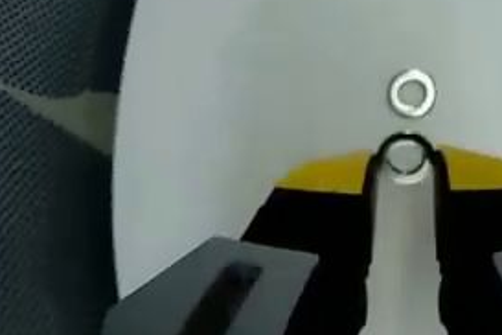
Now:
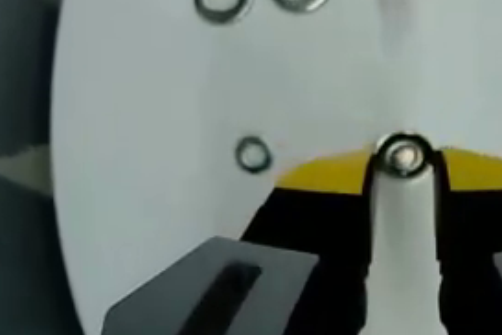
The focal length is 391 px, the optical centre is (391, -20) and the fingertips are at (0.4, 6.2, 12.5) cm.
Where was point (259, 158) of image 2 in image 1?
[419, 101]
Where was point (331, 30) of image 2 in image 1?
out of view
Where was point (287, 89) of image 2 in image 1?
[456, 20]
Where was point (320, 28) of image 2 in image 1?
out of view
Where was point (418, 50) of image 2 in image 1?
out of view
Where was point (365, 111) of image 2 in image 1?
out of view
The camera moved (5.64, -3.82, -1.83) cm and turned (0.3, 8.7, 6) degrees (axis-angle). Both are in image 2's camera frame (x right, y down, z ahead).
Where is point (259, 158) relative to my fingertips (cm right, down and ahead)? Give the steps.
Same point in image 1: (419, 101)
Lens distortion: too large to triangulate
Estimated depth ≈ 16.9 cm
Right of the camera ≈ -6.4 cm
Down from the camera ≈ 8.7 cm
Offset = (right, down, depth) - fingertips = (-6.4, 8.7, 16.9) - (0.4, 6.2, 12.5) = (-6.8, 2.5, 4.4) cm
If I closed now, would that point be between the fingertips? no
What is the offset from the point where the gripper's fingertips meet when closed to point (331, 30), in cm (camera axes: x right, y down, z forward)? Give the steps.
Same point in image 1: out of view, so can't triangulate
Estimated depth ≈ 20.3 cm
Right of the camera = (x - centre x) * depth / focal length = (331 - 391) * 20.3 / 391 = -3.1 cm
Down from the camera = (y - centre y) * depth / focal length = (30 - (-20)) * 20.3 / 391 = 2.6 cm
Offset = (right, down, depth) - fingertips = (-3.1, 2.6, 20.3) - (0.4, 6.2, 12.5) = (-3.5, -3.6, 7.8) cm
If I closed now, would that point be between the fingertips? no
